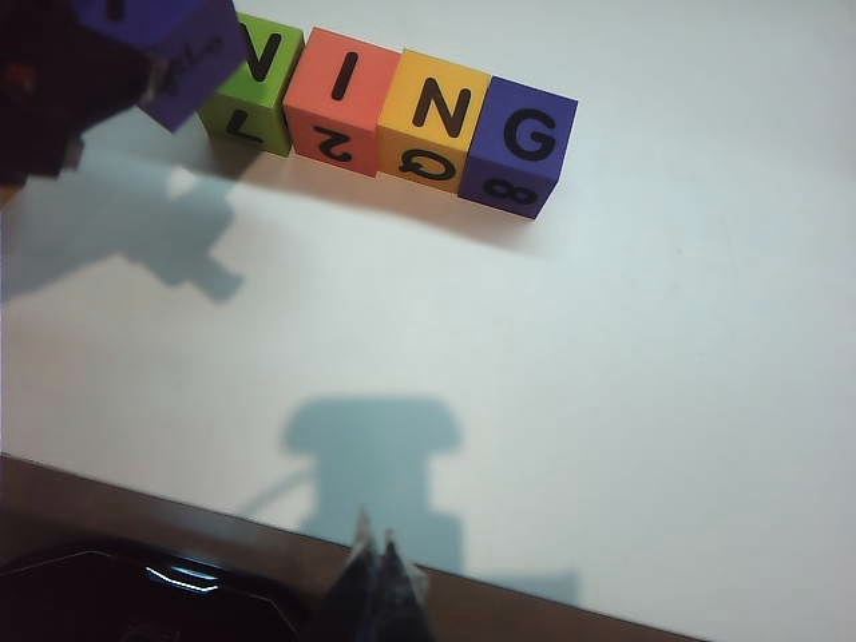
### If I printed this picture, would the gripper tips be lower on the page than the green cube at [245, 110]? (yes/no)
yes

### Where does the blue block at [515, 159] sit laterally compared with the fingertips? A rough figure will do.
right: 47 millimeters

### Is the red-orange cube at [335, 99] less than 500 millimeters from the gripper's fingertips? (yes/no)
yes

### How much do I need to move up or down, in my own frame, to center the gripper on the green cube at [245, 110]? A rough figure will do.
up: 5 millimeters

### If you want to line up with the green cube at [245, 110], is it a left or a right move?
left

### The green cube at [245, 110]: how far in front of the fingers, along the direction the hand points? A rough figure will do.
about 276 millimeters

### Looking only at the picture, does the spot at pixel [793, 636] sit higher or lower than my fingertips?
lower

